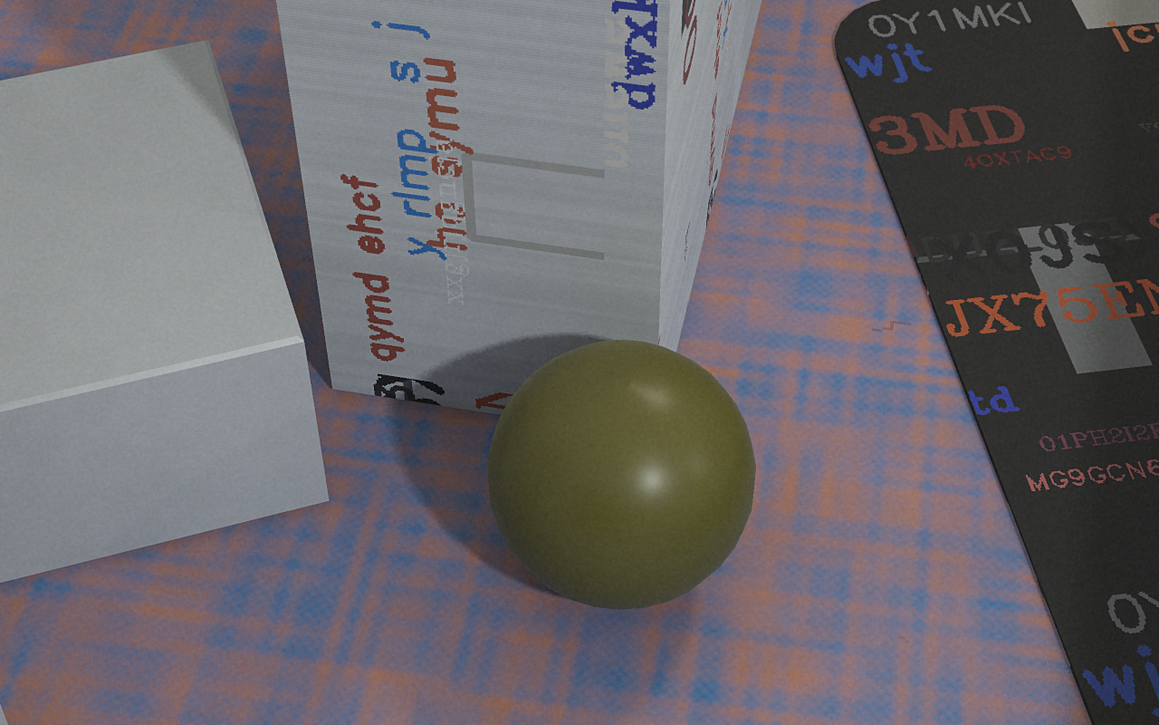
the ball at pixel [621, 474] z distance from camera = 11.4 in
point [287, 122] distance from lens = 16.0 in
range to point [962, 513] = 13.1 in
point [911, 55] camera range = 16.4 in
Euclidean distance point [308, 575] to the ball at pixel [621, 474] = 2.6 in
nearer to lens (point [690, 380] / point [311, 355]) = point [690, 380]
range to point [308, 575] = 12.8 in
